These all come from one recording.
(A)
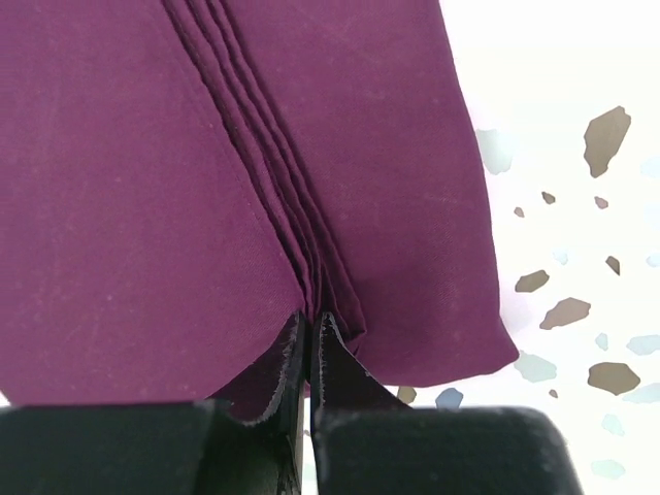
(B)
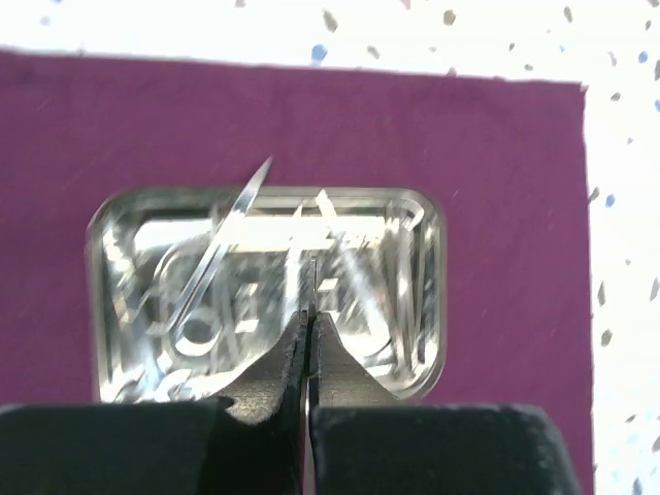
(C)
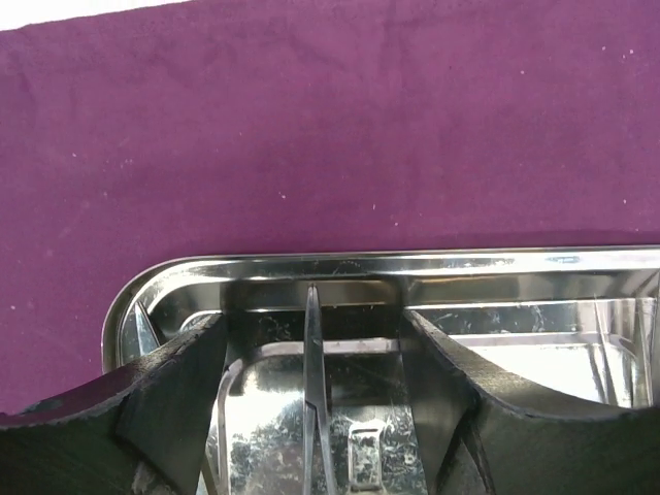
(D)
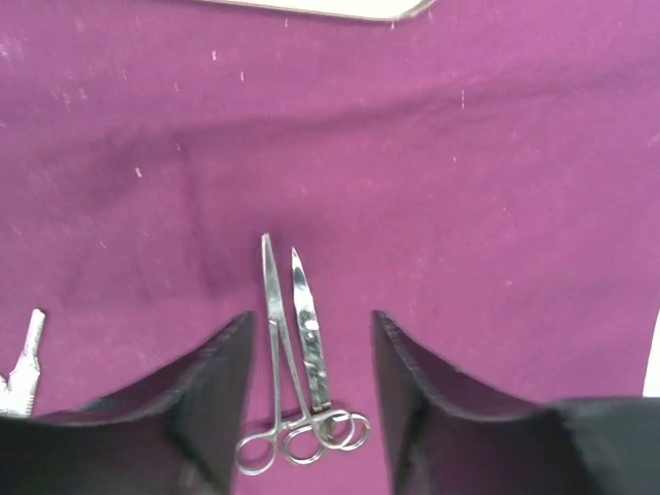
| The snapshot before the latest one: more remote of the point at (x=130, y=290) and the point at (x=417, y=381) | point at (x=130, y=290) |
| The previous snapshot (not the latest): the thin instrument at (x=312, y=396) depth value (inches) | 6.0 |
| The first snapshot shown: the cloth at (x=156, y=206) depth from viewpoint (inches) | 6.0 |
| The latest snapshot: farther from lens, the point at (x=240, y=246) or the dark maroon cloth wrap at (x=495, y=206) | dark maroon cloth wrap at (x=495, y=206) |
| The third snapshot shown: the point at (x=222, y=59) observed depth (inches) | 5.5 |
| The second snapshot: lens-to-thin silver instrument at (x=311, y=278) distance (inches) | 11.5 |
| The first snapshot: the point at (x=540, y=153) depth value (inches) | 5.9 |
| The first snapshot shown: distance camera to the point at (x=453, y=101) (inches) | 5.3 |
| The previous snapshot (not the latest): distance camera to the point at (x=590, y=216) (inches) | 5.8 |
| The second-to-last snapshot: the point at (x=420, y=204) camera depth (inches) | 5.8 |
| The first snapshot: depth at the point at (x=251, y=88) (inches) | 5.4 |
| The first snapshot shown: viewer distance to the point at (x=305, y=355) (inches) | 4.3 |
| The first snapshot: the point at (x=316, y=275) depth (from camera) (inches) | 5.9 |
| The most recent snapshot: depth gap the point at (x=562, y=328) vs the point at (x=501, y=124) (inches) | 2.2 |
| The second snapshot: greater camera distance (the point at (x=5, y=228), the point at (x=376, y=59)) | point at (x=376, y=59) |
